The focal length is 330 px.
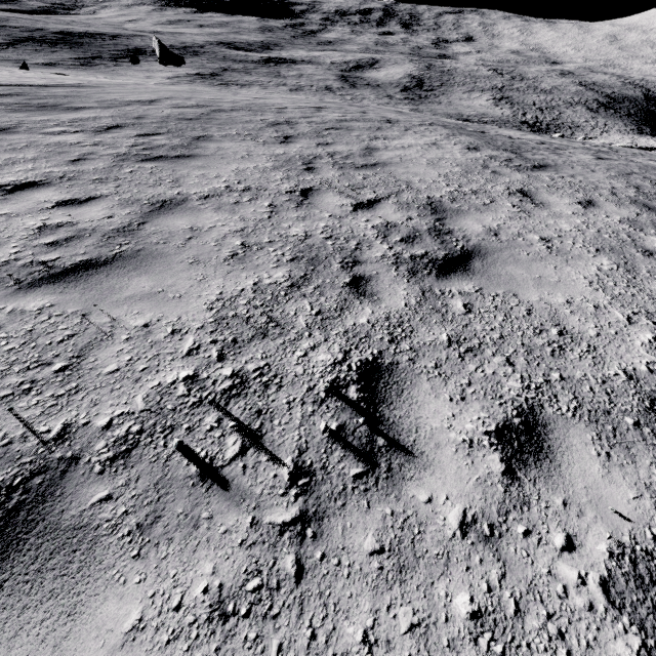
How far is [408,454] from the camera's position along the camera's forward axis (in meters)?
2.03

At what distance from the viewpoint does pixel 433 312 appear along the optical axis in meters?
3.18

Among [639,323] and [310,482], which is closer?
[310,482]

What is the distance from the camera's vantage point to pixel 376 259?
3.90 m

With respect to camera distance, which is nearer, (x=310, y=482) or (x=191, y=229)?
(x=310, y=482)

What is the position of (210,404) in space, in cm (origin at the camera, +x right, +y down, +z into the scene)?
(-79, 52, 221)

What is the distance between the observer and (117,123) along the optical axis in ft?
26.7

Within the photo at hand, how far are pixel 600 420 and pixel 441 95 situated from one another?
286ft

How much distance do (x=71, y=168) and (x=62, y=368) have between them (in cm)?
490

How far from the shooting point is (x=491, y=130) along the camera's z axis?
19.6 metres

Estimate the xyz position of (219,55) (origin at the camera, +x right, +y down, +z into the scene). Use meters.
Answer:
(-25.02, -62.95, 75.88)

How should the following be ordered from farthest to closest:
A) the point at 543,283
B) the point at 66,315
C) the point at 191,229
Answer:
the point at 191,229
the point at 543,283
the point at 66,315

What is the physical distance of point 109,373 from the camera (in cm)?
235

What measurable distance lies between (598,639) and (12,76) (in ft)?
87.8

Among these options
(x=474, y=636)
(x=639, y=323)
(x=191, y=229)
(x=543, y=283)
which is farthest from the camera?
(x=191, y=229)

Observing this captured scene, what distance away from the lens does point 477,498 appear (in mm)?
1849

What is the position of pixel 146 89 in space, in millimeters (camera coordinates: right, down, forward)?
(-7597, -9951, 13695)

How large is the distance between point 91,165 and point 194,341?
5.15 m

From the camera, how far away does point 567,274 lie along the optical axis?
12.8 feet

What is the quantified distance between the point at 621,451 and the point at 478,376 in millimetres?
953

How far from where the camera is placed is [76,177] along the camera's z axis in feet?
17.0

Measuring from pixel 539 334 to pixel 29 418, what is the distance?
3956 mm
